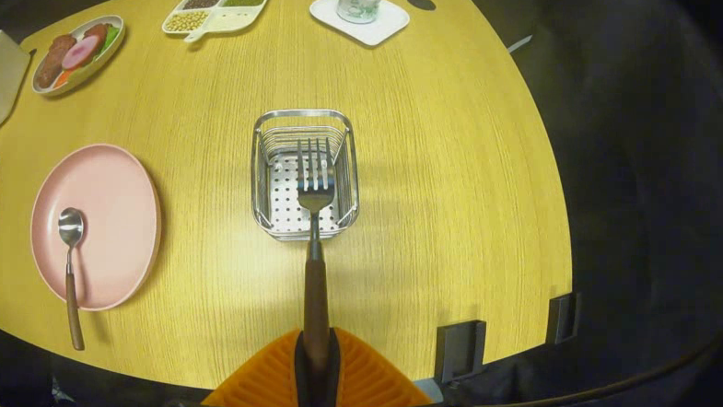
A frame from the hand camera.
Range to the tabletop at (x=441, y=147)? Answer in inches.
That's 13.6 inches.
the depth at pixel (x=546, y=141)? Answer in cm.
Estimated at 38.7 centimeters.
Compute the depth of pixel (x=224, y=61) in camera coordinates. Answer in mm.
336 millimeters.
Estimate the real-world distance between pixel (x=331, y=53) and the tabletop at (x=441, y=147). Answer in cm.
20.7 centimeters
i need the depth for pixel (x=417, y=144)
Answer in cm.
The camera is 34.1 centimeters from pixel (x=417, y=144).
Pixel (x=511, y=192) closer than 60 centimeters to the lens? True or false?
True
